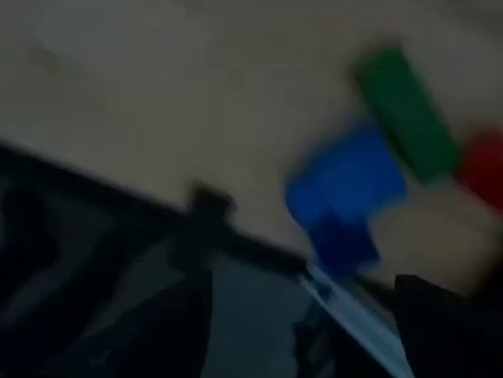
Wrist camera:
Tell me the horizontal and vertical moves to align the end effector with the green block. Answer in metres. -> 0.048 m to the right, 0.045 m up
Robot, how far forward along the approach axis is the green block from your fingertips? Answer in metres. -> 0.108 m
